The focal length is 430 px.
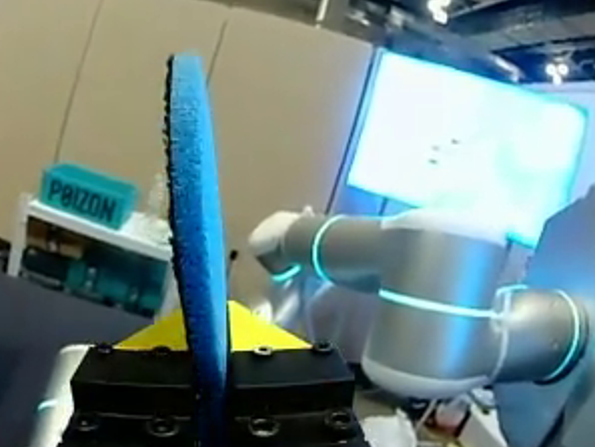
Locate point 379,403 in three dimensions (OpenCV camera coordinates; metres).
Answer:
(0.539, 1.119, 2.430)

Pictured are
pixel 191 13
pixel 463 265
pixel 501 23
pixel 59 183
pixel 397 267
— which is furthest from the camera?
pixel 501 23

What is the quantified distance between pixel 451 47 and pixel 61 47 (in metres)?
6.288

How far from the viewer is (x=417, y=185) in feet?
6.238

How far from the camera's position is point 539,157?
1.647 m

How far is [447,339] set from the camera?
1.233 ft

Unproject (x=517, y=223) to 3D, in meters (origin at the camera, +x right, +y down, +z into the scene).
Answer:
(0.998, 0.043, 1.734)

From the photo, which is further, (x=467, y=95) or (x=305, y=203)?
(x=305, y=203)

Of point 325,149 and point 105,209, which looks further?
point 325,149

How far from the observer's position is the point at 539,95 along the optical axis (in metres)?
1.603

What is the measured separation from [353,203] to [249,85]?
82.6 cm

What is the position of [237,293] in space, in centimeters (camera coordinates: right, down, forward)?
(-31.7, 38.7, 228.6)

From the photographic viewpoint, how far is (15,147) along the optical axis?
211.6 centimetres

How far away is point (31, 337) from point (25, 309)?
0.113 m

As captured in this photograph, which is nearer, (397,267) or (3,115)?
(397,267)

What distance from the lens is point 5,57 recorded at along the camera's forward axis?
198.0cm

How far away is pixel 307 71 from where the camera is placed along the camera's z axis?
2.094 m

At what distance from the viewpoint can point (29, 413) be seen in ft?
1.886

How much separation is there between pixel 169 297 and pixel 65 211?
606 millimetres

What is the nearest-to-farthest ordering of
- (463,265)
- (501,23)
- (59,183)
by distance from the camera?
(463,265), (59,183), (501,23)

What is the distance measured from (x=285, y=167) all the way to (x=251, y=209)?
286 millimetres

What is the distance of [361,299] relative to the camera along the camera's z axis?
2525 mm

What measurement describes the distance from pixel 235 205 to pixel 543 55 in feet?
20.009
